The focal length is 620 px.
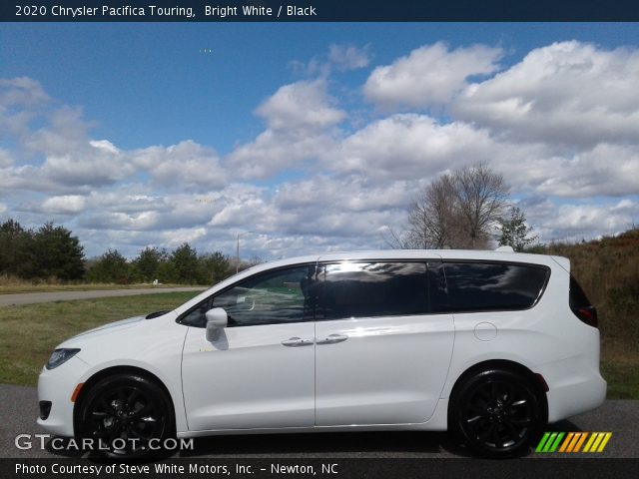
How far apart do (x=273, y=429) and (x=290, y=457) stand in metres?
0.30

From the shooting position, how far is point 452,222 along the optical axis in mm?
28828

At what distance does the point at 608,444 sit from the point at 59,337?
12619mm

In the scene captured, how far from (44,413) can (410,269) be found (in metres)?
3.27

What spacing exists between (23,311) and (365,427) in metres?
19.0

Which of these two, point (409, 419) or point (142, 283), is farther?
point (142, 283)

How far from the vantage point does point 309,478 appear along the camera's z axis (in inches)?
181

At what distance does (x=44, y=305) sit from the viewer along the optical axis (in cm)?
2380

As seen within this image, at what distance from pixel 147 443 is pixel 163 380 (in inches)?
20.2

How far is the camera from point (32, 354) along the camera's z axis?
11562mm

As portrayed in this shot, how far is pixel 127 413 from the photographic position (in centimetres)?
494

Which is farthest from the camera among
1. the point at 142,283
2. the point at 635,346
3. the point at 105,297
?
the point at 142,283

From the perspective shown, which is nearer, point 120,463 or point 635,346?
point 120,463

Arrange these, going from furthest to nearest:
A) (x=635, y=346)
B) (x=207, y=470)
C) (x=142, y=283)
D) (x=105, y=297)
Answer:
1. (x=142, y=283)
2. (x=105, y=297)
3. (x=635, y=346)
4. (x=207, y=470)

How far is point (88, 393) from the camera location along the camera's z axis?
4926mm

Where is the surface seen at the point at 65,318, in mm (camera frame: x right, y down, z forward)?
(-8115, 2535, 19719)

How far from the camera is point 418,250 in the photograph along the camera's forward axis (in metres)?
5.65

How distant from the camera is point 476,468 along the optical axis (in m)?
4.79

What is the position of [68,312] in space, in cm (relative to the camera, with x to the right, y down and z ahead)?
(-884, 258, 2173)

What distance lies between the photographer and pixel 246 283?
5340 mm

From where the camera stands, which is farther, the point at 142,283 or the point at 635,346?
the point at 142,283

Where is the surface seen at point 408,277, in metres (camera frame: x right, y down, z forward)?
(0.78, 0.33, 5.37)

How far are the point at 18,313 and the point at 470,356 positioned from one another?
61.5 feet
